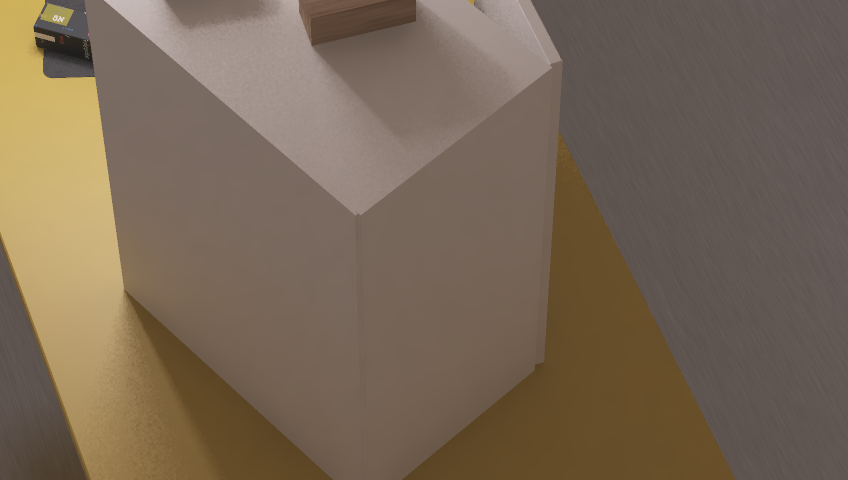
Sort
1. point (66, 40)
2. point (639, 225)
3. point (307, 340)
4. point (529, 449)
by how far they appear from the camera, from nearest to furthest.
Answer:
1. point (307, 340)
2. point (529, 449)
3. point (66, 40)
4. point (639, 225)

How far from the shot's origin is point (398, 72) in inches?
120.75

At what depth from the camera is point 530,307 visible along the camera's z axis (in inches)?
133.98

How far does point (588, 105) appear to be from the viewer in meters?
4.69

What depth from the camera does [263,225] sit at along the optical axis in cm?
315.4

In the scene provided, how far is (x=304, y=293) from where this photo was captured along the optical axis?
3179 mm

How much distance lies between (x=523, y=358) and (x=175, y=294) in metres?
0.40

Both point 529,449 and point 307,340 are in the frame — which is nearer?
point 307,340

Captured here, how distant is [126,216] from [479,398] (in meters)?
0.44

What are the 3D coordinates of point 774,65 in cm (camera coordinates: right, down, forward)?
(53.8, -26.8, 473.3)

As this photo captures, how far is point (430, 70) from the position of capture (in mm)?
3069

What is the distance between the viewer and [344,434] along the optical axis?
10.926 feet

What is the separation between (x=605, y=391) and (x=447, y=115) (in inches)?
23.04

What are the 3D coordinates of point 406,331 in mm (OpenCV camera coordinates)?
(-18, 95, 3205)

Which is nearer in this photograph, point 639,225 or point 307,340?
point 307,340

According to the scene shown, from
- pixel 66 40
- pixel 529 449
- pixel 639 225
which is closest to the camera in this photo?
pixel 529 449

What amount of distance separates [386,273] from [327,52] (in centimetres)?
22.9

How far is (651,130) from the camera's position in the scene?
466.0 centimetres

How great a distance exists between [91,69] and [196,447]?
0.56m

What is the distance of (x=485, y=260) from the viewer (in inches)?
127.53

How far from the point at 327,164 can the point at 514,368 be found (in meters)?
0.56

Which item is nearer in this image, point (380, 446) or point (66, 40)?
point (380, 446)

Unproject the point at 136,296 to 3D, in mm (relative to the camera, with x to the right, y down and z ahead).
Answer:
(-333, 65, 3570)
